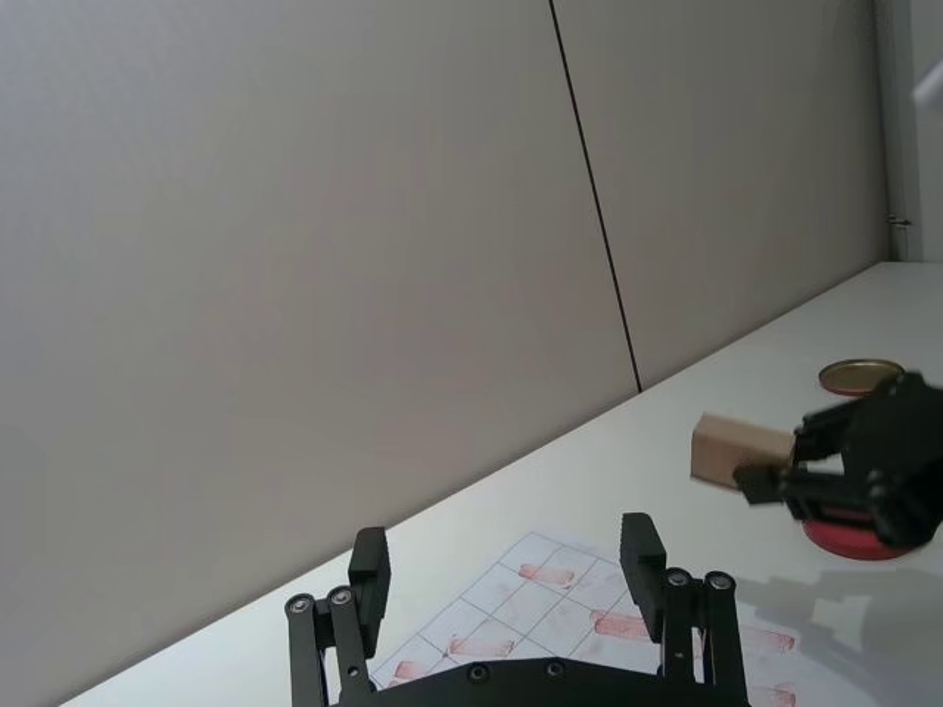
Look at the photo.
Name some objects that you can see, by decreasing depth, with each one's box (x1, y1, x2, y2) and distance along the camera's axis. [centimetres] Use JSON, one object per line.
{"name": "gold jar lid", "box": [819, 358, 905, 396], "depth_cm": 51.6}
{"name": "white paper grid", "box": [371, 532, 799, 707], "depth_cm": 36.6}
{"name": "red round lid", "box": [802, 521, 915, 561], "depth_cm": 33.5}

